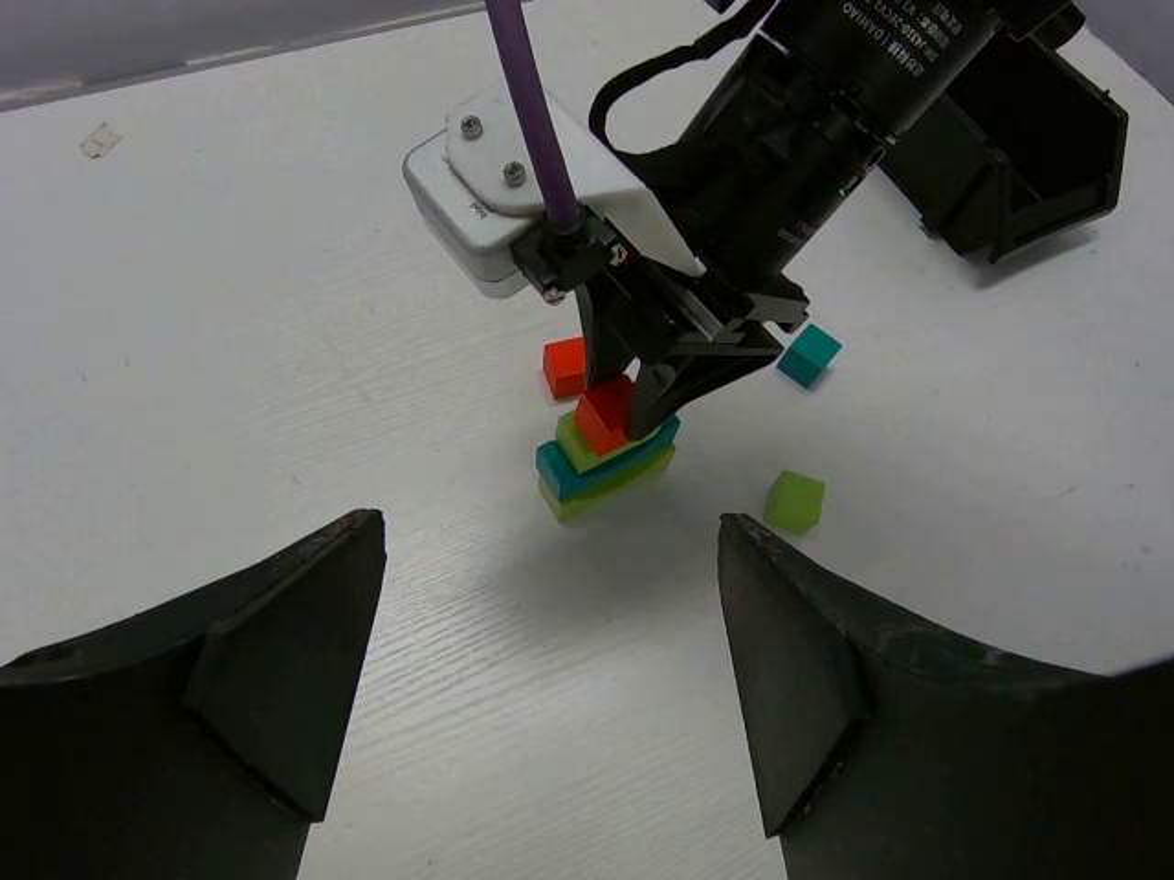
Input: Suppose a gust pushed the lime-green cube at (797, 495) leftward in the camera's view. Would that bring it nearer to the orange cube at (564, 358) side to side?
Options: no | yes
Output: yes
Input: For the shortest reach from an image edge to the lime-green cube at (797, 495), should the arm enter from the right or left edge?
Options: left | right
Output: right
